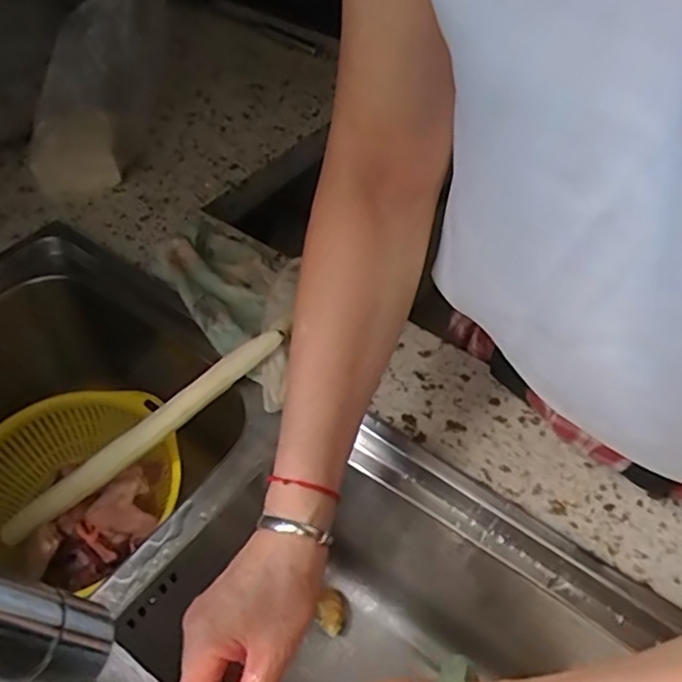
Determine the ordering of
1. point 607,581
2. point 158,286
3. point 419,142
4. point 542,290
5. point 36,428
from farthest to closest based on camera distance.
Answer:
point 158,286
point 36,428
point 607,581
point 419,142
point 542,290

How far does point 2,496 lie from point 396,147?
0.548m

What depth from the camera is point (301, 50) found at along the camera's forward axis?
927 mm

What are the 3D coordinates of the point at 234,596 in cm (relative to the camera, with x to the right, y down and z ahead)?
(-5.8, 13.9, 34.3)

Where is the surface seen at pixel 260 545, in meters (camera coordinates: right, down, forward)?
(-0.046, 0.118, 0.365)

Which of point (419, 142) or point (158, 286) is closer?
point (419, 142)

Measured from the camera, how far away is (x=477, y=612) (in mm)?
615

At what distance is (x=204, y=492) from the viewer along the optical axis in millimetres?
477

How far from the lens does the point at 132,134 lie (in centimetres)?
67.8

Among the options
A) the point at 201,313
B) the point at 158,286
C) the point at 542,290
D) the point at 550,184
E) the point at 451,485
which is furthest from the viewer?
the point at 158,286

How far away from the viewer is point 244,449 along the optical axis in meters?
0.509

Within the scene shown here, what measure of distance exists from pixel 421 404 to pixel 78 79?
1.516 ft

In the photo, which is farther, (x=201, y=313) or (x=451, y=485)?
(x=201, y=313)

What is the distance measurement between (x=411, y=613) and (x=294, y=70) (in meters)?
0.711

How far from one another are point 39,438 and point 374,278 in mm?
460

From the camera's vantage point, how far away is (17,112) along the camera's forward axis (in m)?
0.710

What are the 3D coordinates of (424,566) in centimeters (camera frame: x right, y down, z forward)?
(8.3, 22.4, 62.9)

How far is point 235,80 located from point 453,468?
0.661 meters

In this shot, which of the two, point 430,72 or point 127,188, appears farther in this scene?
point 127,188

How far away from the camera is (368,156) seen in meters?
0.351

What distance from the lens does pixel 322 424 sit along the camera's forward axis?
36.8 cm

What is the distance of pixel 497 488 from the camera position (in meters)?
0.473

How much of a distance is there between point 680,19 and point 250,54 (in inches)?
33.91
